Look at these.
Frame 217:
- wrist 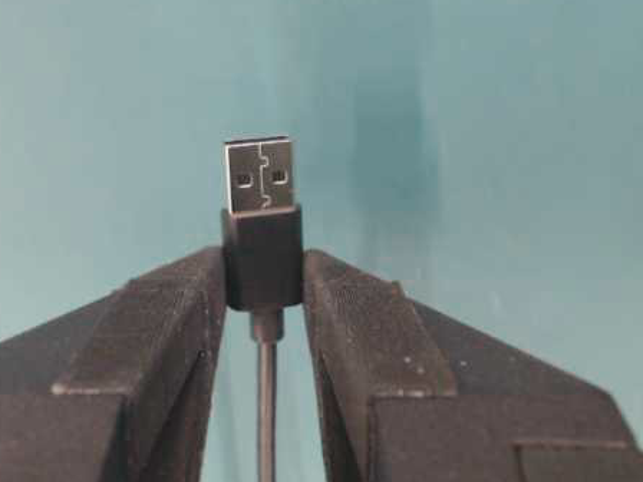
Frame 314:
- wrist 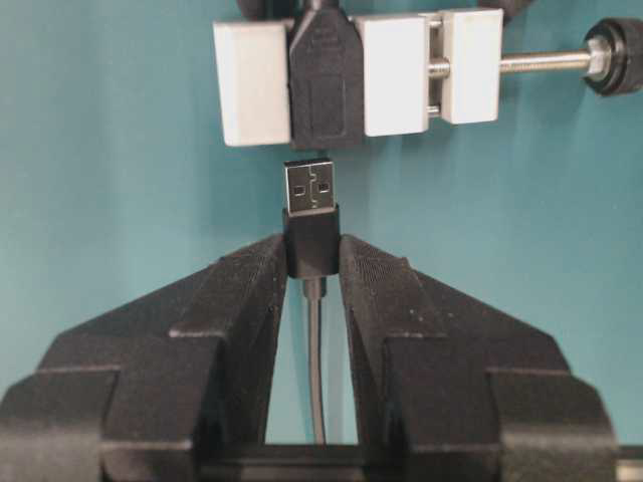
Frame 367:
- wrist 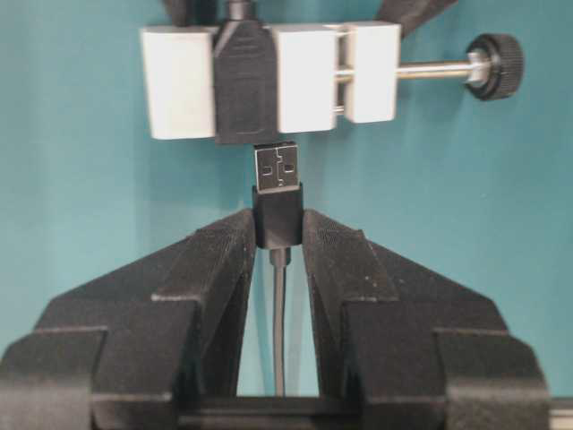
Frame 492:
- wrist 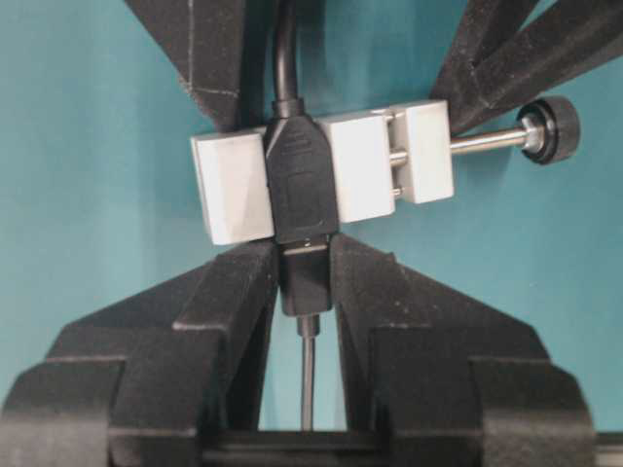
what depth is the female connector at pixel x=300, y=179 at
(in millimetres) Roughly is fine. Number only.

143

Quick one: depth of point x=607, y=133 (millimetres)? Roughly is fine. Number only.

202

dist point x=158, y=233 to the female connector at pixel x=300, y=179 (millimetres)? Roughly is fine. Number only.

51

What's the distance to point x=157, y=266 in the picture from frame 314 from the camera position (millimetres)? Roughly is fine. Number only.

178

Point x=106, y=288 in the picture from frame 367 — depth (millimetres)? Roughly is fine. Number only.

93

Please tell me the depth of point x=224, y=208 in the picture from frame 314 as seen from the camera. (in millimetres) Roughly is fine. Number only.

176

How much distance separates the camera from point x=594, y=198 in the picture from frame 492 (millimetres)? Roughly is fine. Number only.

209

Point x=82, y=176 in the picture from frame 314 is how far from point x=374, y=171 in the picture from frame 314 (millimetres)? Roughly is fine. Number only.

75

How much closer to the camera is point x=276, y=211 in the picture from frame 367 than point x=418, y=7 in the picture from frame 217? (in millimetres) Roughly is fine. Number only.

29

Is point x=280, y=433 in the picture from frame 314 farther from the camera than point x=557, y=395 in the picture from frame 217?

yes

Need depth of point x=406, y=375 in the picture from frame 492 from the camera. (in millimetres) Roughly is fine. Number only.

78

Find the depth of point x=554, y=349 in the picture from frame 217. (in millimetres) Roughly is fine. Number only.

205

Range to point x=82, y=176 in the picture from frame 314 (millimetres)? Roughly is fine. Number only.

165

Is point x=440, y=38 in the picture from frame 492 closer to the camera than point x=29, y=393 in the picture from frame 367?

no

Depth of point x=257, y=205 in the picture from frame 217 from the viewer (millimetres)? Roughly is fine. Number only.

151

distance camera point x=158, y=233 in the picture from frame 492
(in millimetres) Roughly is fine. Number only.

173

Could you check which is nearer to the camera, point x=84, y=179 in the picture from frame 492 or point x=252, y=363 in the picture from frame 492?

point x=252, y=363 in the picture from frame 492

